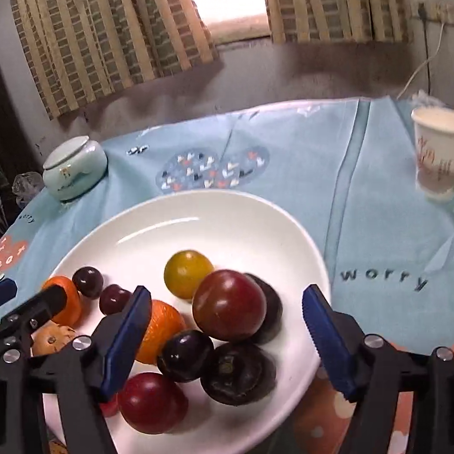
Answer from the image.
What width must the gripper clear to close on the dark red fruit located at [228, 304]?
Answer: 41 mm
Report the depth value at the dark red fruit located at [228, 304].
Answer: 134 mm
